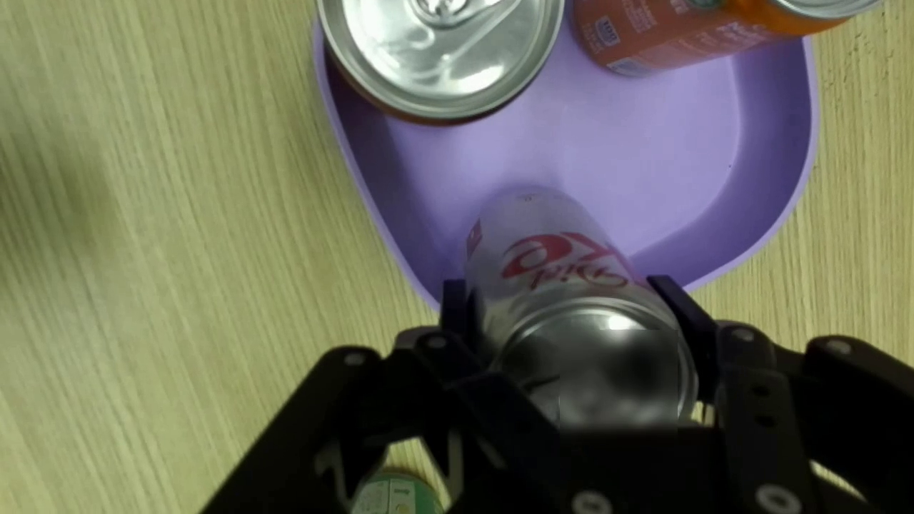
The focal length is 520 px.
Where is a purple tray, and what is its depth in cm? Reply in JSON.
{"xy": [677, 148], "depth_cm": 24.1}
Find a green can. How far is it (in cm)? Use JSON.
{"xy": [395, 493], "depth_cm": 24.7}
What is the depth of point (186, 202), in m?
0.220
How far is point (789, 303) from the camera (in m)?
0.268
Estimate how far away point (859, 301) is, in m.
0.273
